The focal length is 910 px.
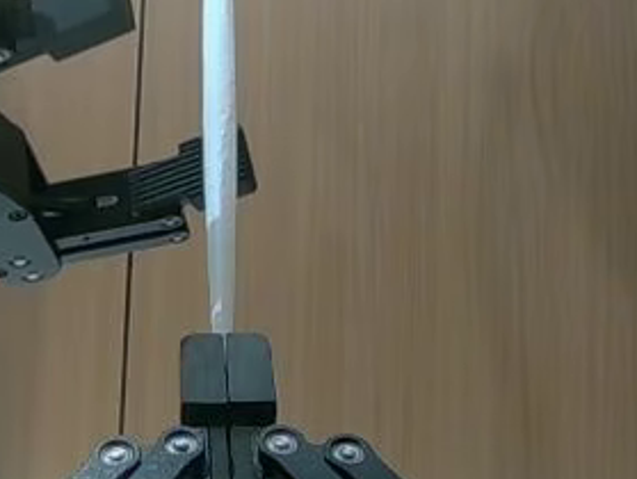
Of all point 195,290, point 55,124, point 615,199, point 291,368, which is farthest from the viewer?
point 55,124

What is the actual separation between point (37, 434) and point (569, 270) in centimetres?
53.5

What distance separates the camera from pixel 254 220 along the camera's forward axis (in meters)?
0.633

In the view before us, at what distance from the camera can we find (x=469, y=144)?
1.722ft

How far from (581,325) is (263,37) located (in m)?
0.296

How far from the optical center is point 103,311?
2.492 ft

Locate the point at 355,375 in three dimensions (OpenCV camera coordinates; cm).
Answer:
(2.0, 8.1, 56.7)

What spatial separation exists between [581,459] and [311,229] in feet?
0.701

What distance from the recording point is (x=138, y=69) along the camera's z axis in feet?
2.418

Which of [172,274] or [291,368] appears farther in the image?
[172,274]

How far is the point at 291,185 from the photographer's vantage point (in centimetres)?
61.3

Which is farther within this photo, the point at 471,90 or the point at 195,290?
the point at 195,290

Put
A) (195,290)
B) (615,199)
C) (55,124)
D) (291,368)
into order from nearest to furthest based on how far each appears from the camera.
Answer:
(615,199) → (291,368) → (195,290) → (55,124)

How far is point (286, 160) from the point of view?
618mm

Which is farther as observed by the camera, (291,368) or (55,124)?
(55,124)

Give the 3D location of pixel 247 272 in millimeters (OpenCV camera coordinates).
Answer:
(-50, 23, 632)

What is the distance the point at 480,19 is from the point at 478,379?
0.200 meters

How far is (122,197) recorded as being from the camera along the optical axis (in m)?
0.295

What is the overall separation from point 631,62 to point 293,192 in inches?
9.02

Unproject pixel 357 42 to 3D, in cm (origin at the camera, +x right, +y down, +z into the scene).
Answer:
(2.4, -12.7, 58.2)

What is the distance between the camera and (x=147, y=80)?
726mm

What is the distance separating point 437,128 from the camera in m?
0.540
